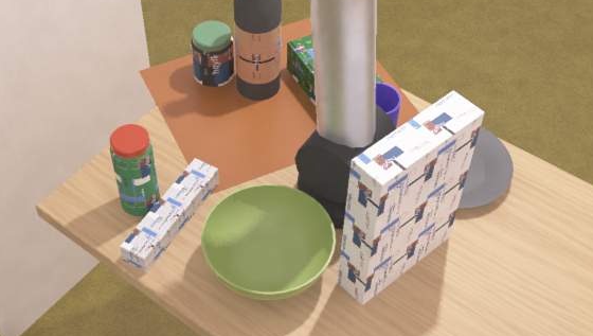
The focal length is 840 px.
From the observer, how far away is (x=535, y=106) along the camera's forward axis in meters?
2.625

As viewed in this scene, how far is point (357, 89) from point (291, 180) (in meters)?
0.274

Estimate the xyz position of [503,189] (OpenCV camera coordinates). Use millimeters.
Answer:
(315, 32, 1305)

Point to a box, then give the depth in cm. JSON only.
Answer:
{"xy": [406, 195], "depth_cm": 105.1}

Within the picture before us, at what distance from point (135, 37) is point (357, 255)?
0.957m

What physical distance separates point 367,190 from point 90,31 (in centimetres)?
93.5

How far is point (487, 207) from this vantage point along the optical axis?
1.306 metres

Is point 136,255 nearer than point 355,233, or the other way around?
point 355,233

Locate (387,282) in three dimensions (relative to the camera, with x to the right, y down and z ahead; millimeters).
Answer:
(127, 161, 1198)

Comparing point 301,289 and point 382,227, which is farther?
point 301,289

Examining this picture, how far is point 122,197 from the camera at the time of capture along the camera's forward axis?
49.08 inches

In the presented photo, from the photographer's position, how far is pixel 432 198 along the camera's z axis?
3.677ft

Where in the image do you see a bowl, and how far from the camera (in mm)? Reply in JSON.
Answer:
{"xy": [268, 241], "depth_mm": 1248}

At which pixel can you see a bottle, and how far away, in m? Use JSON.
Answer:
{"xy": [257, 27], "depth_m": 1.315}

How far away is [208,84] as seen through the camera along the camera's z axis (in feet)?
4.749

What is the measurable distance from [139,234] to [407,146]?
0.424 m

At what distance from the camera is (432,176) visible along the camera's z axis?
1073mm

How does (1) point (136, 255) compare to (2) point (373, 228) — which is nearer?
(2) point (373, 228)

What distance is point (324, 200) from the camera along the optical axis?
1.260 m

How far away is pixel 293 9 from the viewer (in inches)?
114.25
